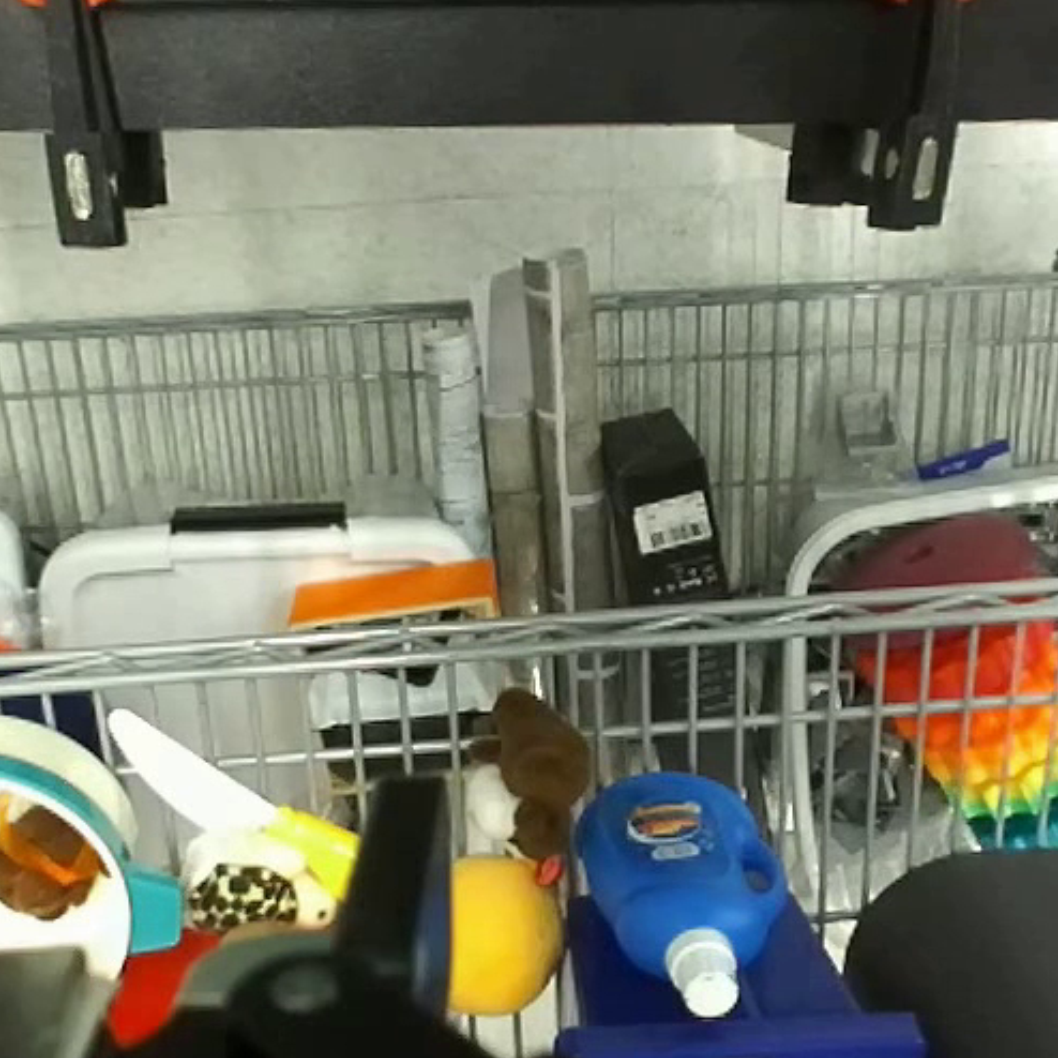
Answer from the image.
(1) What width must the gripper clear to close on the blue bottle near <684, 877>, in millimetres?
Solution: approximately 70 mm
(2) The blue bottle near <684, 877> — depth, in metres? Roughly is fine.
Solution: approximately 0.60 m
